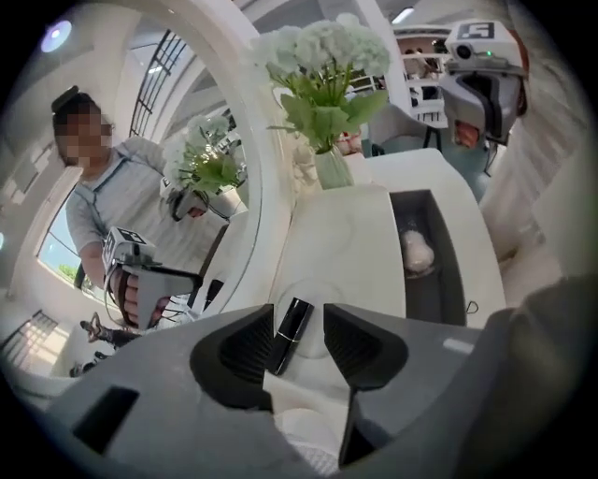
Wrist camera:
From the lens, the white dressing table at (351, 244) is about 15.7 centimeters away.
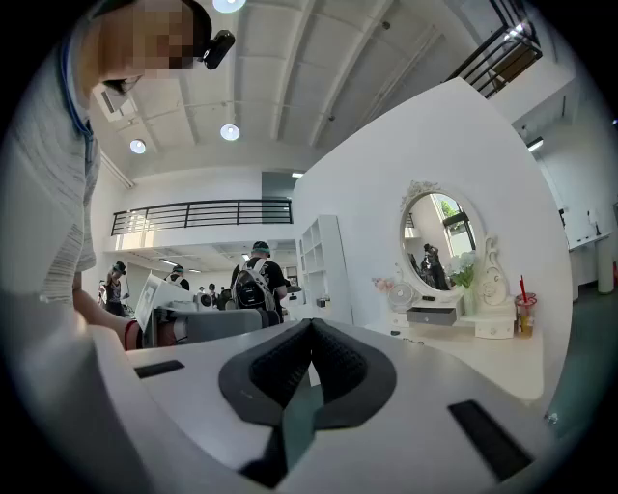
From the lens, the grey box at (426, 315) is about 53.3 centimeters away.
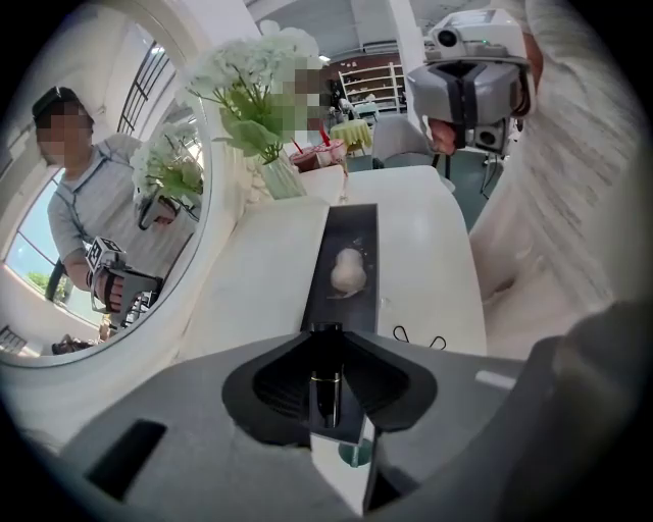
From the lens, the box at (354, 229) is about 21.9 centimeters away.
